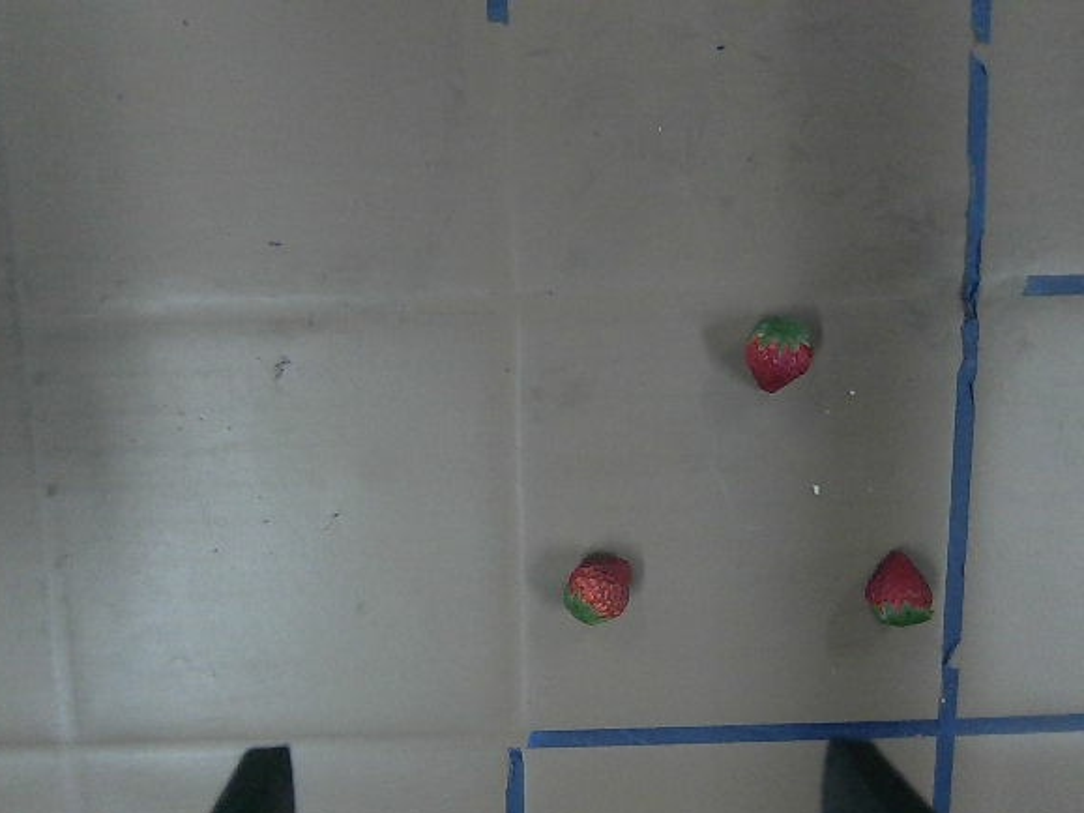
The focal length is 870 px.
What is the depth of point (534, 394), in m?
0.433
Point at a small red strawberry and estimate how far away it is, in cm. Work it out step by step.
Position in the image: (600, 581)
Edges: (587, 623), (609, 556)
Span in pixels = √((609 − 587)² + (623 − 556)²) = 71 px
Physical span ≈ 3.6 cm
Distance = focal length × physical span / span in pixels = 870 × 3.6 / 71 = 44.1 cm
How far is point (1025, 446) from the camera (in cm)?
43.6
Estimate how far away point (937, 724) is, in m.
0.458
